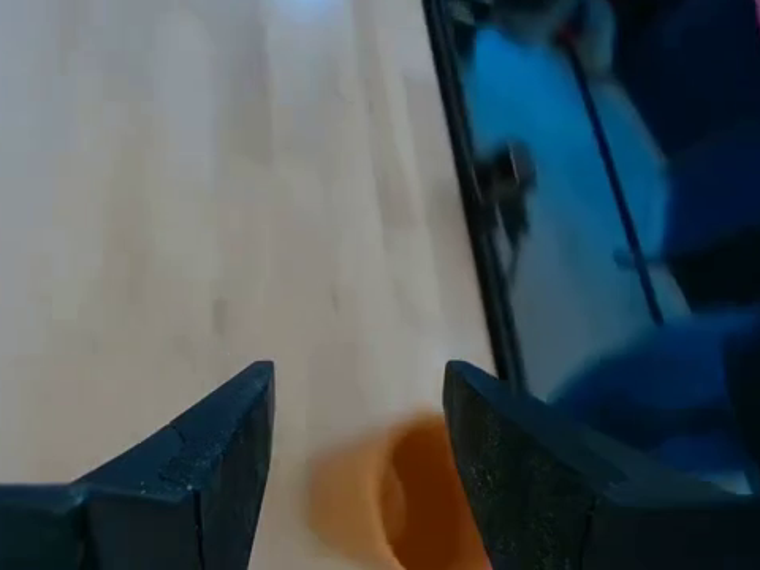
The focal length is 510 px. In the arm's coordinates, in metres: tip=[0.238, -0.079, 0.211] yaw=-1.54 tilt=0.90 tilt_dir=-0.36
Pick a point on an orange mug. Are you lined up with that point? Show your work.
Orange mug: at (395, 474)
Going straight down, the gripper lands at: (163, 482)
Offset right in the image: about 0.150 m
Offset up in the image: about 0.011 m
Image right, in the arm's axes = (cos(yaw), sin(yaw)) = (cos(-1.54), sin(-1.54)) = (0.031, -1.000)
Image up, in the arm's axes = (-sin(yaw), cos(yaw)) = (1.000, 0.031)
Move = offset right * image right + offset up * image up = 0.150 * (0.031, -1.000) + 0.011 * (1.000, 0.031) = (0.016, -0.150) m
Goal = tip + move = (0.238, -0.079) + (0.016, -0.150) = (0.254, -0.229) m
Length of the move = sqrt(0.016^2 + (-0.150)^2) = 0.151 m
Lined up (within 0.02 m)? 0.151 >= 0.02, so no
